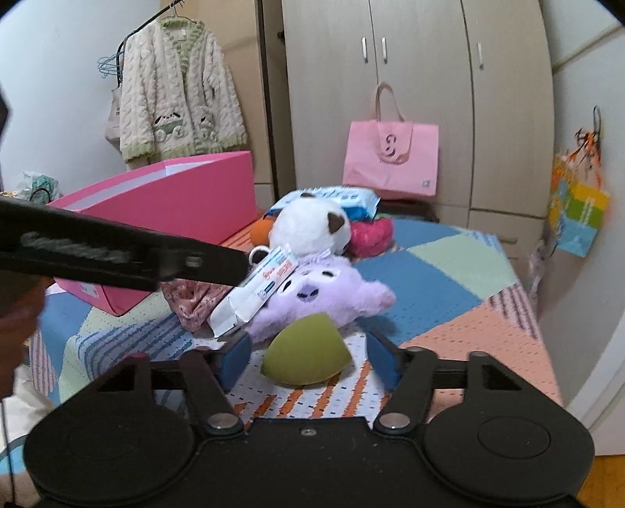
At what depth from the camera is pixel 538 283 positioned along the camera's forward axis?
83.6 centimetres

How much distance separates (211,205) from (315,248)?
0.165m

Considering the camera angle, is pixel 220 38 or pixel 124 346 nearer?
pixel 124 346

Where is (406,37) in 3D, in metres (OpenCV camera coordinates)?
(0.356, -0.838, 0.747)

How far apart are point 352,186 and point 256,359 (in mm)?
852

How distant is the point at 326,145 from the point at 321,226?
0.914 m

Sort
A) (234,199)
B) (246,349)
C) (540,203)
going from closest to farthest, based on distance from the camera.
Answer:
(246,349)
(234,199)
(540,203)

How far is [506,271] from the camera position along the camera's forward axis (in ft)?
0.893

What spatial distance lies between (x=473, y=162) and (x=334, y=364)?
104.2 cm

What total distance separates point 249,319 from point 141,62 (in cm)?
112.2

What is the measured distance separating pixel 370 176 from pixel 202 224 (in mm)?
718

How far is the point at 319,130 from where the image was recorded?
3.399 ft

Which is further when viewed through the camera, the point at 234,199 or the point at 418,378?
the point at 234,199

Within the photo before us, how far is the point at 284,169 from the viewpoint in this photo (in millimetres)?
1228

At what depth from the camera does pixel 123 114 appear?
0.781 m

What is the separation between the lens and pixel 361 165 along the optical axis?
92.6cm

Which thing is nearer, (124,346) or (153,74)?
(124,346)

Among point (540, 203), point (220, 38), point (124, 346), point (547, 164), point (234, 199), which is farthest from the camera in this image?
point (220, 38)

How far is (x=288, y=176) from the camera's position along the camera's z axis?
123.5cm

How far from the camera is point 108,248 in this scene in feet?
0.239

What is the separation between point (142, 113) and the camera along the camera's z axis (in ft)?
2.632

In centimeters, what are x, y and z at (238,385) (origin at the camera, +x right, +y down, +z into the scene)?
(-4.3, 7.2, 17.0)

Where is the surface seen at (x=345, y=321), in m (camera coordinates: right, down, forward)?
(0.025, 0.033, 0.190)
